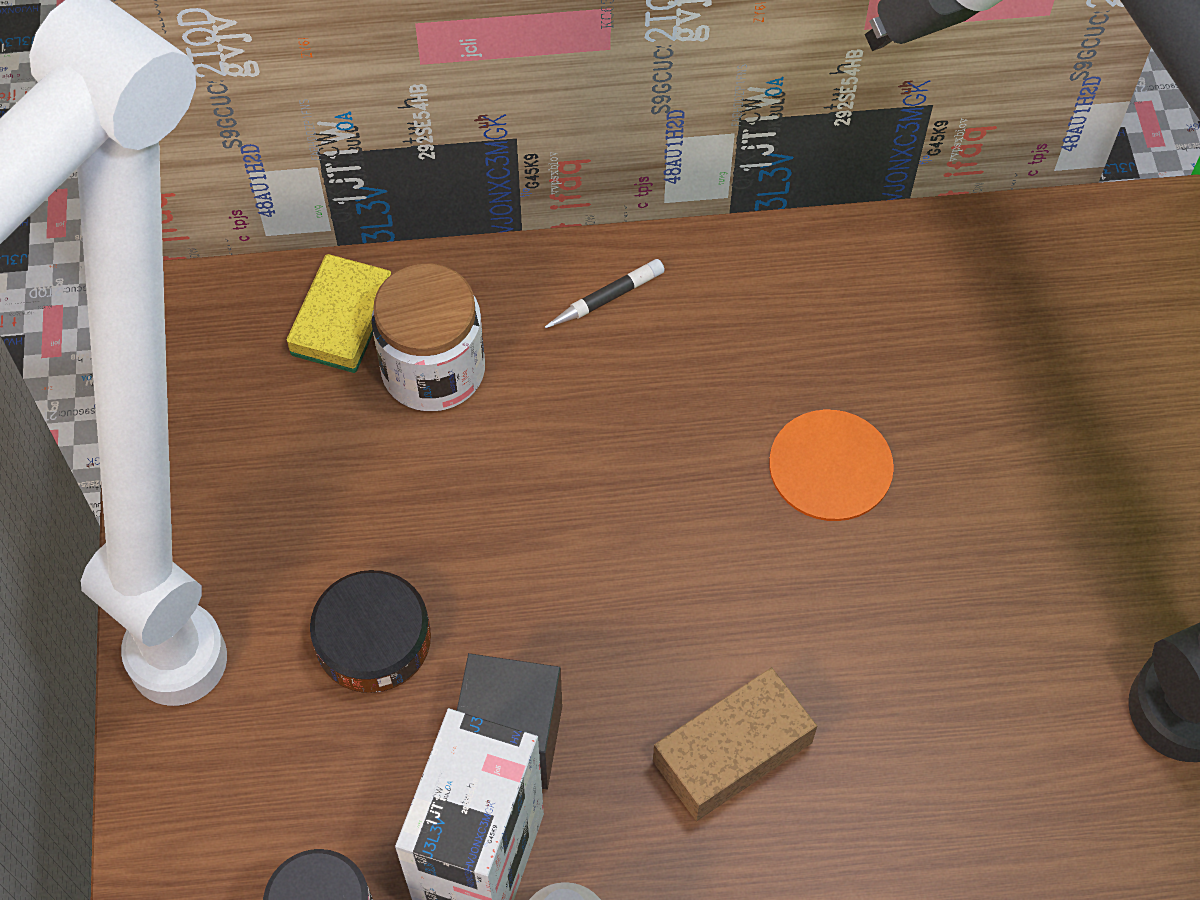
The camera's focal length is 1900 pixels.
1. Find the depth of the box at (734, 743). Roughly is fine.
The box at (734, 743) sits about 132 centimetres away.
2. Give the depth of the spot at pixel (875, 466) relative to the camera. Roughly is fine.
146 centimetres or so.
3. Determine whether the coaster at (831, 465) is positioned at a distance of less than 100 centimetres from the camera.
No
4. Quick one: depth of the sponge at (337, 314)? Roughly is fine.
About 150 centimetres.
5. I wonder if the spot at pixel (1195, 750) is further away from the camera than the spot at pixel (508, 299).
No
